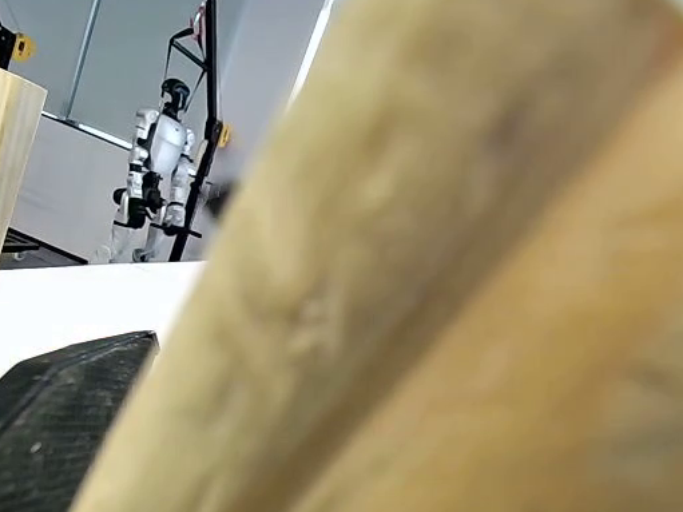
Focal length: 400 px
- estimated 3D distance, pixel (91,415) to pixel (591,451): 8.9 cm
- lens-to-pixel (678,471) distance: 6.6 cm
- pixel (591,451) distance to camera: 7.0 cm
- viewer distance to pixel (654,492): 6.3 cm
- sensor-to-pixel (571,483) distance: 6.7 cm
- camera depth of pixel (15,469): 4.9 cm
